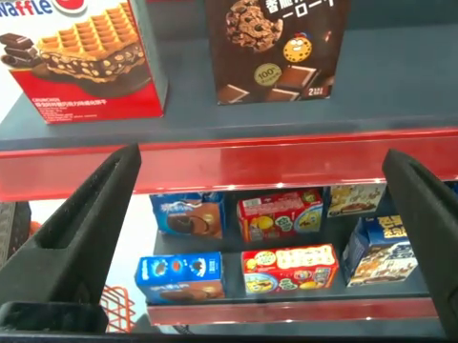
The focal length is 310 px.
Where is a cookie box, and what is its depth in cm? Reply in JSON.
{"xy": [292, 268], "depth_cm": 49.0}
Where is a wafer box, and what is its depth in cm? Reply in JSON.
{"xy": [276, 37], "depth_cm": 20.3}
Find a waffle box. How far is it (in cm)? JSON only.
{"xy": [76, 51], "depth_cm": 19.9}
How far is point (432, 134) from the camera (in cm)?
21.9
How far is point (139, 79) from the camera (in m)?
0.217
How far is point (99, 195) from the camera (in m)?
0.097
